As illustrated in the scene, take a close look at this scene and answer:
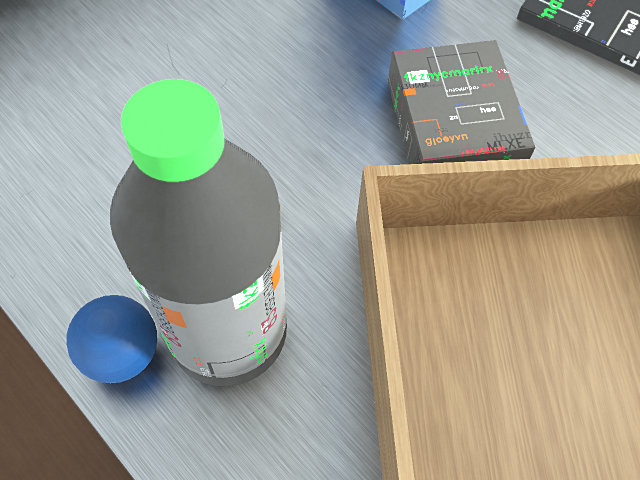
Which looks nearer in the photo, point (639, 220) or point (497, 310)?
point (497, 310)

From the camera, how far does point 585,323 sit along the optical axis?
1.238ft

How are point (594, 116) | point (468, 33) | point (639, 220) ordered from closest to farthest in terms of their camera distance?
point (639, 220)
point (594, 116)
point (468, 33)

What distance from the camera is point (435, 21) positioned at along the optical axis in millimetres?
482

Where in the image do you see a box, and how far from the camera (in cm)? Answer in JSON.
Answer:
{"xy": [457, 105], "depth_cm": 41.1}

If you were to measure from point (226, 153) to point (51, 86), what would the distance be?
0.261m

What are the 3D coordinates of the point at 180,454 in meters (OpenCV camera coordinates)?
(-0.068, 0.104, 0.345)

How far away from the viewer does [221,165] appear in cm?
23.5

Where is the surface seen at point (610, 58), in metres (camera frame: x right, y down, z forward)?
(0.190, -0.119, 0.466)

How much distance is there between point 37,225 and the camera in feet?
1.320

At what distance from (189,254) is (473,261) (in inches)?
7.80

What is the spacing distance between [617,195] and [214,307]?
0.238m

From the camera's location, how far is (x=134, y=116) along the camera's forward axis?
21.7 cm

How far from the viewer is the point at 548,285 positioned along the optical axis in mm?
387

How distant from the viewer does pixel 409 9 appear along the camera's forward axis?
0.478 meters

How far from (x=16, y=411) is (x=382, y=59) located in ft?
3.388

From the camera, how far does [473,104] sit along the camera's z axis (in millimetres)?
412

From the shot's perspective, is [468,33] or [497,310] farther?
[468,33]

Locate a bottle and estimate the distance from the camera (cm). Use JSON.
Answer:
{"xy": [201, 235], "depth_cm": 24.0}
